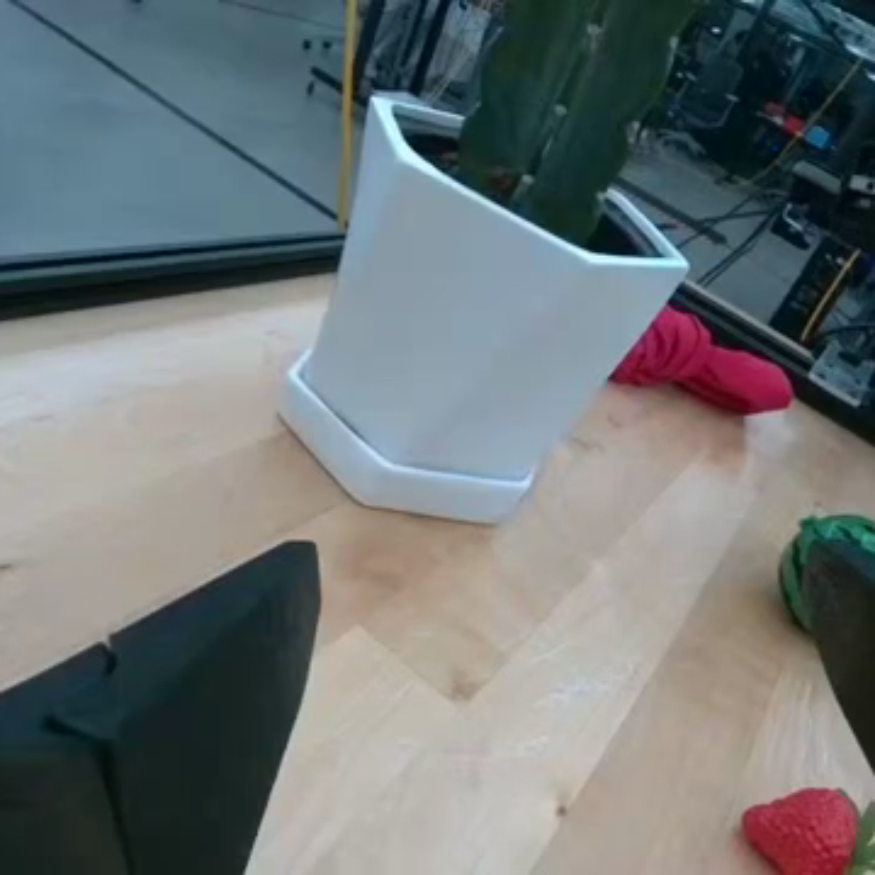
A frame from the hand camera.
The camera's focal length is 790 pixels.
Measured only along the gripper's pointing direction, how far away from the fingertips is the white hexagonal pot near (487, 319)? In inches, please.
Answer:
7.5 inches
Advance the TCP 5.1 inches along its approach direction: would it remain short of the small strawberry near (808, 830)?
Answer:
No
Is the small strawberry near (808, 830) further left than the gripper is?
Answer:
No
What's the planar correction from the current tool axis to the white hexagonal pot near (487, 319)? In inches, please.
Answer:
Left: 0.6 inches, up: 0.0 inches
